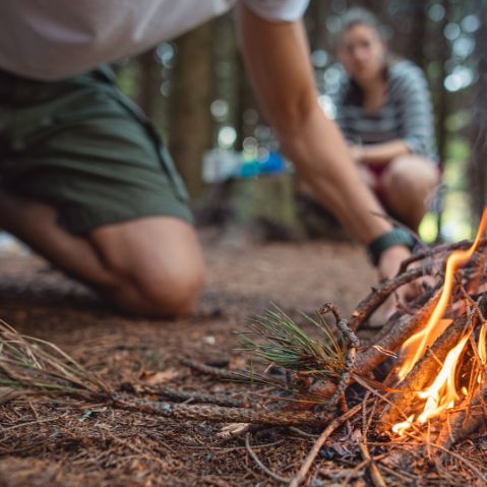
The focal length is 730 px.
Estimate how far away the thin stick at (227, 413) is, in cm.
75.8
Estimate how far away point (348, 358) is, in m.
0.750
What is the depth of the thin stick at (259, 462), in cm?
69.5
